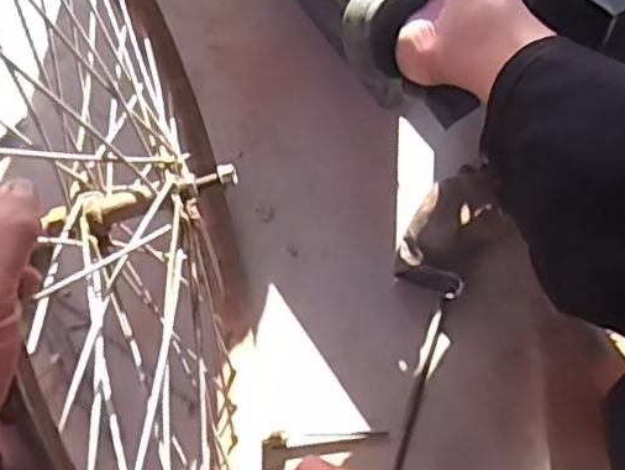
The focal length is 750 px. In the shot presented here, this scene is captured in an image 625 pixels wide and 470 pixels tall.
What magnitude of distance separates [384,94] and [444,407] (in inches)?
13.54

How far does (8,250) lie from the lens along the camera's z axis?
0.935 feet

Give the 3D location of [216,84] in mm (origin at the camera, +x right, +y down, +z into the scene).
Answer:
(-114, -181, 883)

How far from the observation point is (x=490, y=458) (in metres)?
0.773

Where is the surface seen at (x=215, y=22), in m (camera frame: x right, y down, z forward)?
(-0.121, -0.267, 0.916)

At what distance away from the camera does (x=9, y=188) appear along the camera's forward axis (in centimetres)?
30.8

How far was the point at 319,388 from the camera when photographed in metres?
0.775

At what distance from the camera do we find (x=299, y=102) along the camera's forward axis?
2.889 ft

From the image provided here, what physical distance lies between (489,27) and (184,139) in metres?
0.331

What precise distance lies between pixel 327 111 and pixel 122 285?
377 millimetres

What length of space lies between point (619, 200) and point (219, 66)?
0.544 meters

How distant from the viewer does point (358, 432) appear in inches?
30.07

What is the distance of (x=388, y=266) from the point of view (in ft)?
2.665

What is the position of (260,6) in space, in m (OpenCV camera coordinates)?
(-0.067, -0.291, 0.928)

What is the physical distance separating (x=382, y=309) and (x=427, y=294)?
0.050 metres

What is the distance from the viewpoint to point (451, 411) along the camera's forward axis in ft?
2.554

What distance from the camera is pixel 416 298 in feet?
2.633
